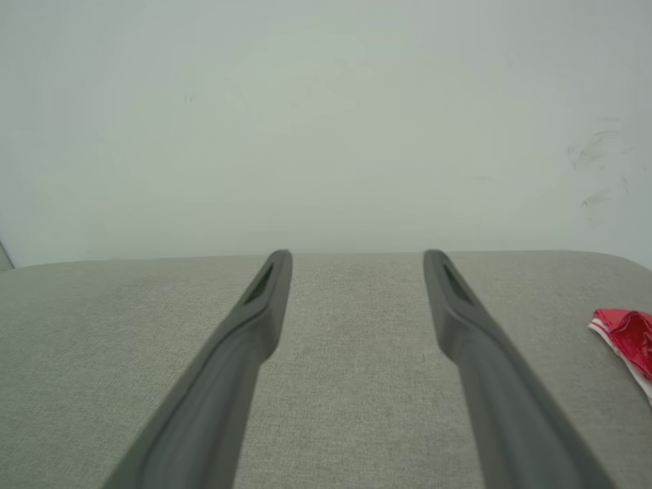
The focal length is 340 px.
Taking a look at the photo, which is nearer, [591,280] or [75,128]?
[591,280]

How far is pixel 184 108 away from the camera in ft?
2.19

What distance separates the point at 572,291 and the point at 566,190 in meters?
0.31

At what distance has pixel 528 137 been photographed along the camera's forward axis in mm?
551

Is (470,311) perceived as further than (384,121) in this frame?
No

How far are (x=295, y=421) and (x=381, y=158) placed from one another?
0.49 m

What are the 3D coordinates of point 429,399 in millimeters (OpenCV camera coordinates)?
(80, 120, 251)

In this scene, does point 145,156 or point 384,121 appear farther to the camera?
point 145,156

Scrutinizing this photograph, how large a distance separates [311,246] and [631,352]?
22.29 inches

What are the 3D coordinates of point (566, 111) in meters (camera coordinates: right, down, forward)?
(0.408, -0.226, 0.522)

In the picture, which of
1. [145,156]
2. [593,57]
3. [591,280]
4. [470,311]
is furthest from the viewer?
[145,156]

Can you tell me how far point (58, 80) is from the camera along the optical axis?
0.70 m

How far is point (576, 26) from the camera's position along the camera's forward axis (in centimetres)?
47.1

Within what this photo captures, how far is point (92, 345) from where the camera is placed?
0.36 meters

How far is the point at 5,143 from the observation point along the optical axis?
79.5 centimetres

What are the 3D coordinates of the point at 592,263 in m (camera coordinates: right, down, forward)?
(0.362, 0.025, 0.418)

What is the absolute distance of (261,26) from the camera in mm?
576

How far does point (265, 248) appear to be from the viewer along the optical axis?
0.75 meters

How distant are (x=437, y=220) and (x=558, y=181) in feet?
0.75

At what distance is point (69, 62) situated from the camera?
68.0cm

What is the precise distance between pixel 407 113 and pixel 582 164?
325mm

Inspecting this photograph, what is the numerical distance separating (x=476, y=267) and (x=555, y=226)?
0.30 metres

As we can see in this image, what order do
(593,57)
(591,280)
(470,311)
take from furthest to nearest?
(593,57) → (591,280) → (470,311)
